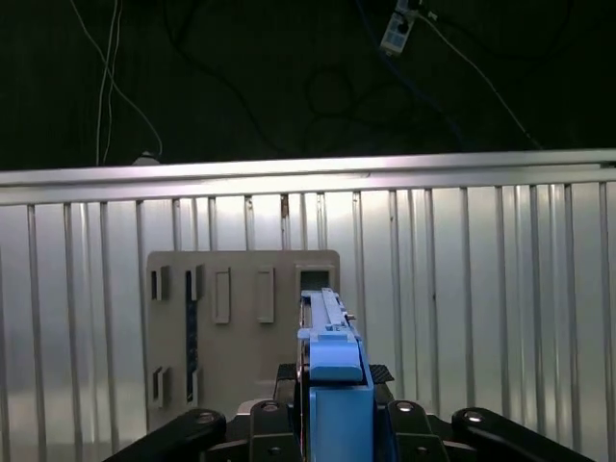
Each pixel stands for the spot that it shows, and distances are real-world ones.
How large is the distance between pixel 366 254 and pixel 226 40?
1102 mm

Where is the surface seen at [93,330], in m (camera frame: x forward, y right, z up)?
(0.419, -0.234, -0.105)

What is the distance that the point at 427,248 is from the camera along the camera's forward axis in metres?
0.42

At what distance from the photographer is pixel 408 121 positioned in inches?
49.57

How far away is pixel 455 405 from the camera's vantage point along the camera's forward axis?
0.42 m

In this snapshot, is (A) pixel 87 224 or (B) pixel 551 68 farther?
(B) pixel 551 68

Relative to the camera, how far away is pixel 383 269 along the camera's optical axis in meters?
0.42

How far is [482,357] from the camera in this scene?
16.68 inches

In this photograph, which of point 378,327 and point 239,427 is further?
point 378,327

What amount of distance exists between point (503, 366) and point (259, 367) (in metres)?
0.27

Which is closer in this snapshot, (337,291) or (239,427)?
(239,427)

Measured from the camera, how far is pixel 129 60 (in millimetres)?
1252

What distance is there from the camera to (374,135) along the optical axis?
4.131ft

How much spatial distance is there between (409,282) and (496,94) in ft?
3.66

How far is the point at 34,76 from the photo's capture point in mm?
1254

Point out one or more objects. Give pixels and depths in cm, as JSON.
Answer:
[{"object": "fixture", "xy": [241, 326], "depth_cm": 41.2}, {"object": "disk", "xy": [332, 372], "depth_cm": 12.6}]

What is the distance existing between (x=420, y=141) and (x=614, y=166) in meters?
0.86

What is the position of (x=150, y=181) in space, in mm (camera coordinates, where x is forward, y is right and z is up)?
(421, -171, 59)
